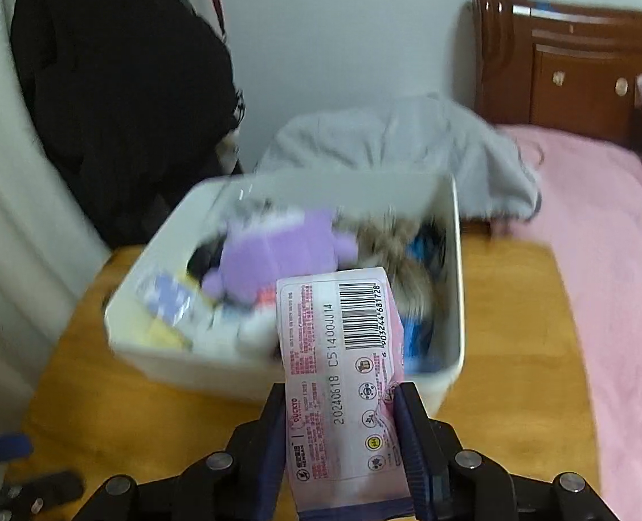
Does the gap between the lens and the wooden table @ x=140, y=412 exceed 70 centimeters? No.
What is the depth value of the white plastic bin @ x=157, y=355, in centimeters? 26.0 centimeters.
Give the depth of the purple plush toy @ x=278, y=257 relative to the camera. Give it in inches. 9.4 inches.
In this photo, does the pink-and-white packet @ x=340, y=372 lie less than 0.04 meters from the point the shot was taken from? No.
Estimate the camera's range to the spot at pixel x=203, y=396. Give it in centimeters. 30.6 centimeters.
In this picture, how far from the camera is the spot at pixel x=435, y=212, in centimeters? 36.8 centimeters.
